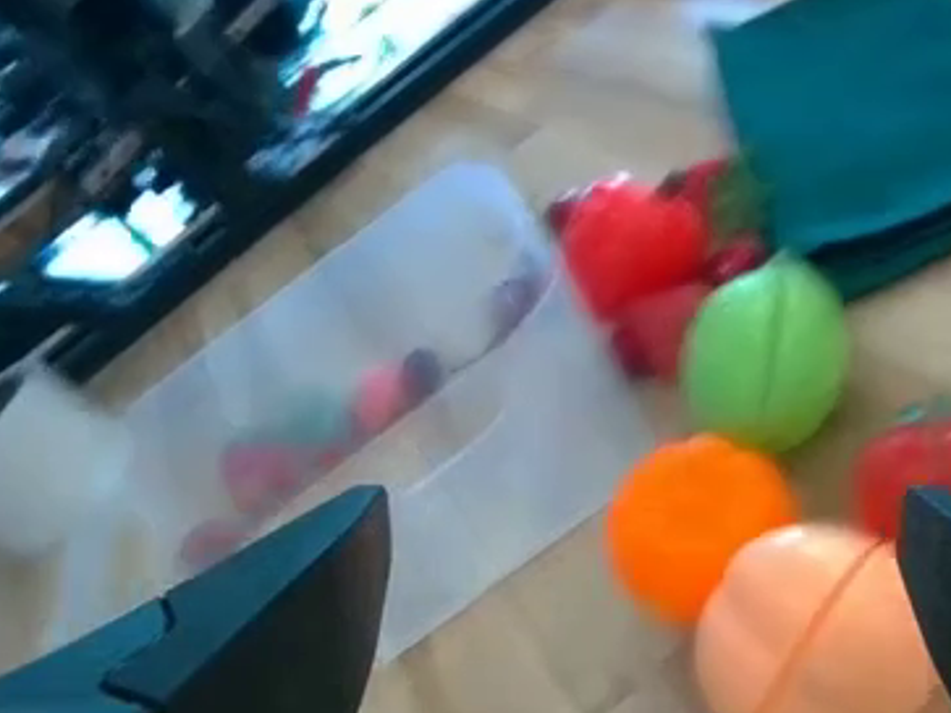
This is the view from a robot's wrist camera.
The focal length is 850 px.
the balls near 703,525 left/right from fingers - 2 cm right.
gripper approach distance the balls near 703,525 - 10 cm.
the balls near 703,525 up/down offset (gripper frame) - 6 cm down.
